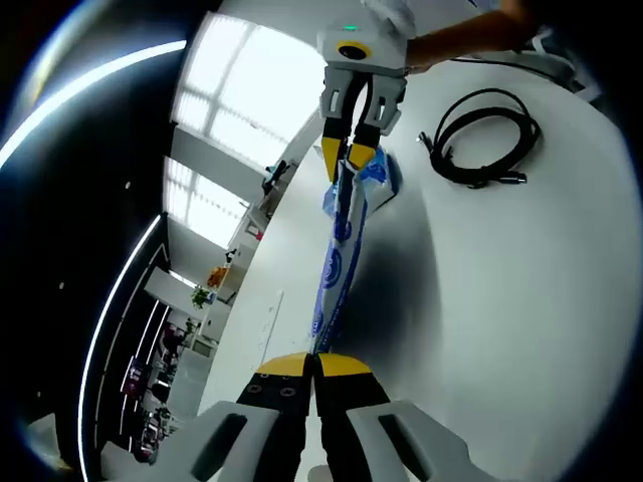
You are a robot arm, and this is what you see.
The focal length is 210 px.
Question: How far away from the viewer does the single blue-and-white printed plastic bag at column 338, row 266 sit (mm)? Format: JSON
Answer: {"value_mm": 142}

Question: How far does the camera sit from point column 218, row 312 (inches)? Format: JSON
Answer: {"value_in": 118.2}

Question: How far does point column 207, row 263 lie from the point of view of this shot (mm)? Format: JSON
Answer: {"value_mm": 5060}

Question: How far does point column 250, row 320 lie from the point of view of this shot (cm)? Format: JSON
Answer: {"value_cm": 55.2}

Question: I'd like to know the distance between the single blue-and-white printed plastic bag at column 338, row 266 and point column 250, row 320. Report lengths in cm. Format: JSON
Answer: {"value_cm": 49.0}

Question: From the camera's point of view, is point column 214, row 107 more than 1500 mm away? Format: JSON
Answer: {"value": true}

